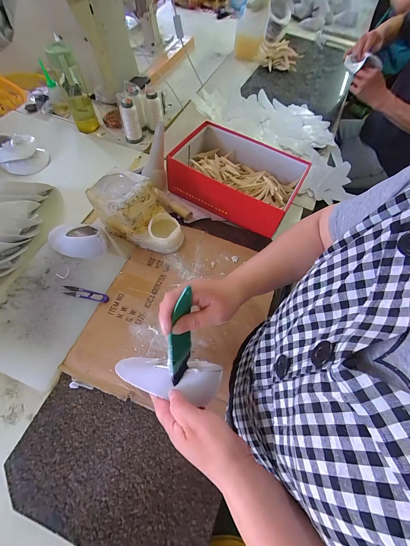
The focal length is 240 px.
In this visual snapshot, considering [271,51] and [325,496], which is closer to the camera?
[325,496]

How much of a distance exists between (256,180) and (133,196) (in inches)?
13.29

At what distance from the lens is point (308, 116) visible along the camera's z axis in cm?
88.2

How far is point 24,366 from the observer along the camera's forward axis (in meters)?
0.442

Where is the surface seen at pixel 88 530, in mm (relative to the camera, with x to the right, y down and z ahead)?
(-174, 385, 356)

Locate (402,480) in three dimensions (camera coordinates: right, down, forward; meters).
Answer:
(0.115, 0.121, 0.139)

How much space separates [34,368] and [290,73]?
53.92 inches

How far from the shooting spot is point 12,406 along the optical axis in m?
0.436

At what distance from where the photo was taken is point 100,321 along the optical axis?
0.489 m

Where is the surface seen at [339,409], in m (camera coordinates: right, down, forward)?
(0.103, 0.104, 0.181)

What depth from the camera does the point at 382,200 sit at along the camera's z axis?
10.03 inches

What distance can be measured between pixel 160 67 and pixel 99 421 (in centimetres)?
124.1

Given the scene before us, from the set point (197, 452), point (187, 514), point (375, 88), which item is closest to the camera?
point (197, 452)

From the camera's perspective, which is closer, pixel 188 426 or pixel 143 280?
pixel 188 426

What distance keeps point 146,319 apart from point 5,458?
0.317 meters

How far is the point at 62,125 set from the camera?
32.49 inches

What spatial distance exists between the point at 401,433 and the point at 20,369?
0.552 metres

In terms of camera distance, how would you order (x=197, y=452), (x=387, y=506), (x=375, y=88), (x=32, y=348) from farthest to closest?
(x=375, y=88) > (x=32, y=348) > (x=197, y=452) > (x=387, y=506)

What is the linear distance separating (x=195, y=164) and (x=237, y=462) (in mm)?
623

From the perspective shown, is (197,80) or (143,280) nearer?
(143,280)

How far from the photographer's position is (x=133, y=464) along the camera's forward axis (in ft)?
1.292

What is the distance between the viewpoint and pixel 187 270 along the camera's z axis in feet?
1.777

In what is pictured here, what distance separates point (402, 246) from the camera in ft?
0.650
